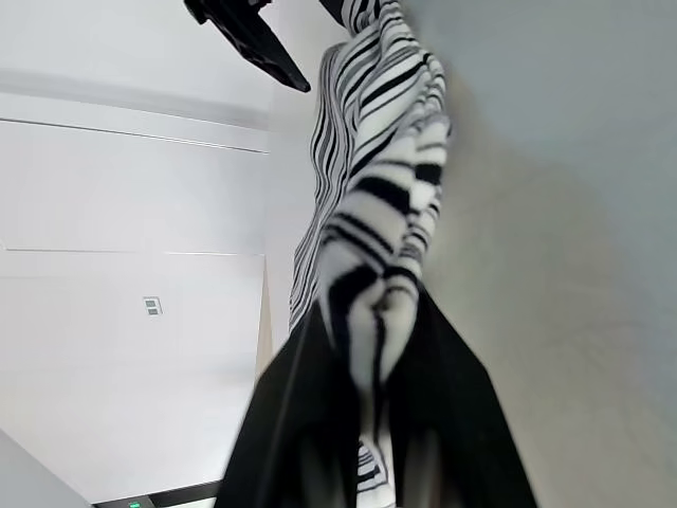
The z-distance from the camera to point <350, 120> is 15.3 centimetres.
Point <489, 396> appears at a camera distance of 5.8 centimetres.
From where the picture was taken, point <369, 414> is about 6.6 centimetres away.
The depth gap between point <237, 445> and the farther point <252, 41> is 17.3 centimetres.
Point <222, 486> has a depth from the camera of 4.9 centimetres.
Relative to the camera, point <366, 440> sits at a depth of 6.8 centimetres.
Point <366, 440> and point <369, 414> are 0.7 centimetres apart.
